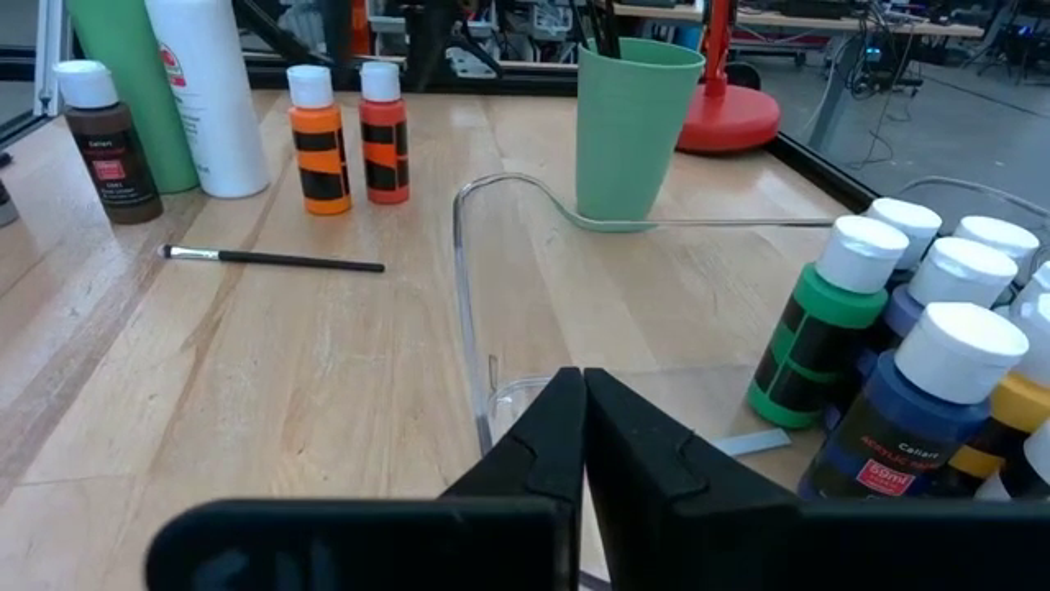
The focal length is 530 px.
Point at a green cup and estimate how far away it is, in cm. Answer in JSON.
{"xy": [635, 87], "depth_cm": 34.0}
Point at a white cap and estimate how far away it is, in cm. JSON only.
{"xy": [963, 345], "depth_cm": 15.5}
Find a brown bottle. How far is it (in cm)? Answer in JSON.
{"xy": [100, 122], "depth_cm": 32.4}
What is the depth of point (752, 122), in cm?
54.0
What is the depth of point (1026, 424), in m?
0.173
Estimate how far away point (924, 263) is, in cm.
20.4
